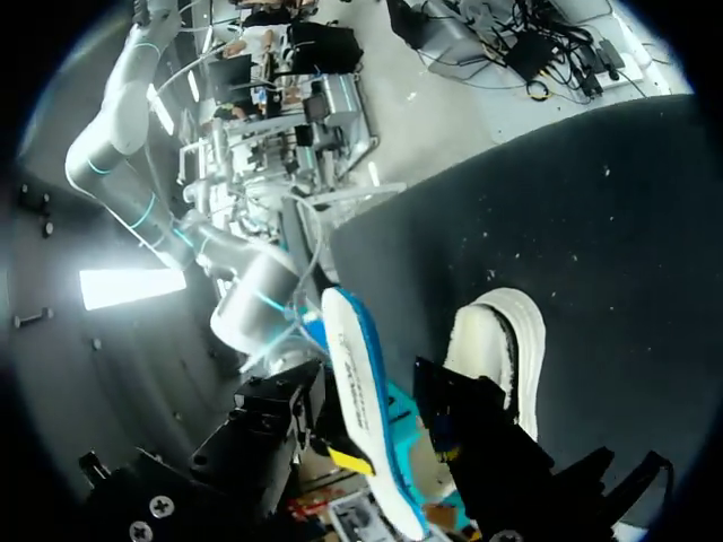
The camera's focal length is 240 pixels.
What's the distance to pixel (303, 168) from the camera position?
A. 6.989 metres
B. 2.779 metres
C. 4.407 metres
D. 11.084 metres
B
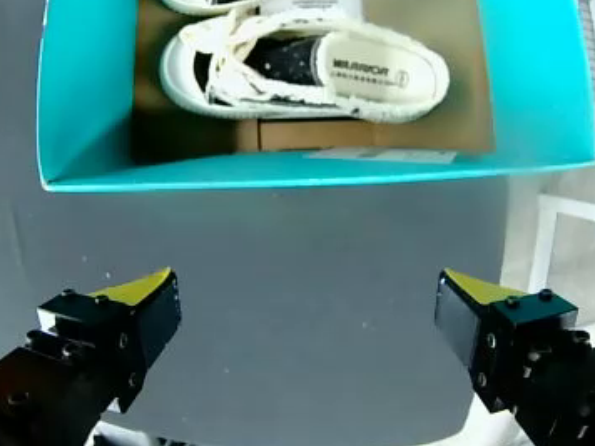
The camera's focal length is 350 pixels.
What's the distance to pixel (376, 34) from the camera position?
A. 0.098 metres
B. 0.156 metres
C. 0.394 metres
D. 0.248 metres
D
